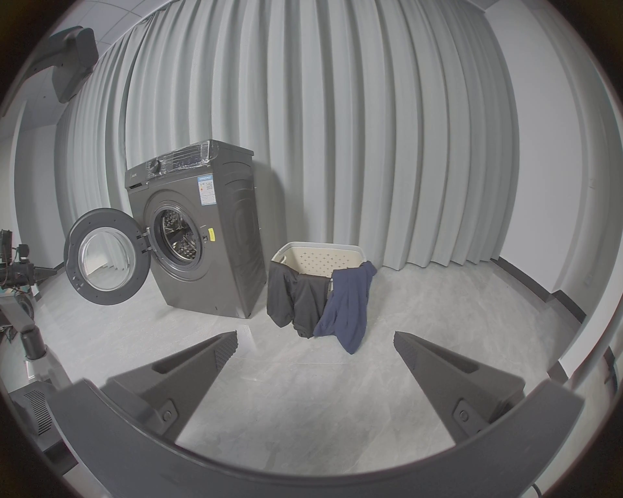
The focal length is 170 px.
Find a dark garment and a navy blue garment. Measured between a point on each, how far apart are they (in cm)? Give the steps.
Dark garment: at (297, 296), depth ~ 63.6 cm
Navy blue garment: at (345, 317), depth ~ 60.5 cm
Offset in the image plane ~ 19.6 cm
Depth offset = 63.6 - 60.5 = 3.1 cm
Distance = sqrt(offset in the image plane**2 + depth offset**2) = sqrt(19.6**2 + 3.1**2) = 19.8 cm
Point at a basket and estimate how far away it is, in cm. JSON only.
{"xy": [312, 258], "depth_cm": 87.3}
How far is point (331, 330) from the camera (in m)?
0.68
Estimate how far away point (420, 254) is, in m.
1.18
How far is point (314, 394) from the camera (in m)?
0.48
